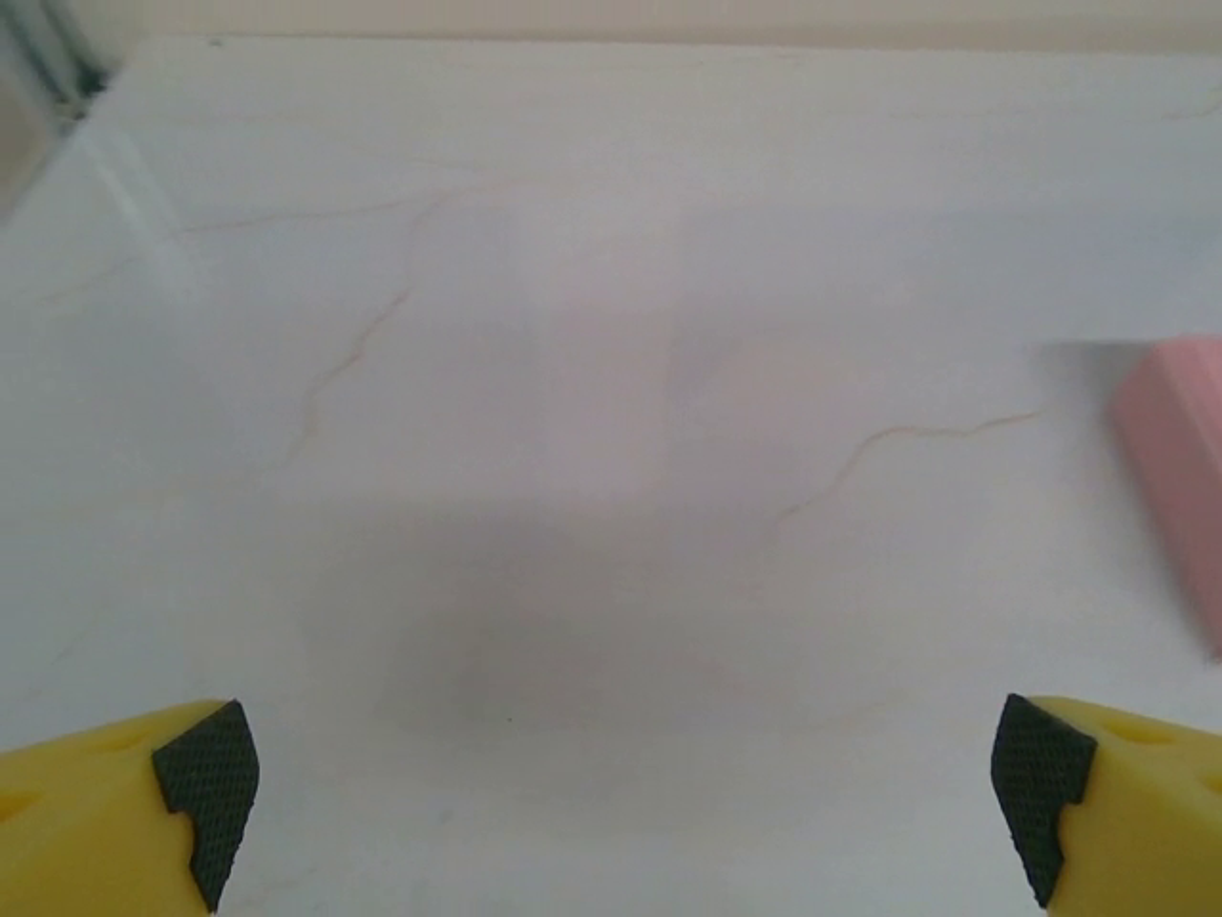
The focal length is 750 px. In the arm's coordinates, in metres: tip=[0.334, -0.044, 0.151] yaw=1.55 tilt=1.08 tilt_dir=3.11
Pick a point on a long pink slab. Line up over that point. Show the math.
Long pink slab: at (1169, 402)
Spot straight below the gripper: (614, 882)
Gap right in the image ≈ 0.207 m
Gap up in the image ≈ 0.153 m
Image right, in the arm's axes = (cos(yaw), sin(yaw)) = (cos(1.55), sin(1.55)) = (0.021, 1.000)
Image up, in the arm's axes = (-sin(yaw), cos(yaw)) = (-1.000, 0.021)
Move = gap right × image right + gap up × image up = 0.207 × (0.021, 1.000) + 0.153 × (-1.000, 0.021) = (-0.149, 0.210) m
Goal = tip + move = (0.334, -0.044) + (-0.149, 0.210) = (0.185, 0.166) m
Length of the move = √((-0.149)² + 0.210²) = 0.257 m
Lined up to begin with (within 0.02 m)? 0.257 ≥ 0.02, so no
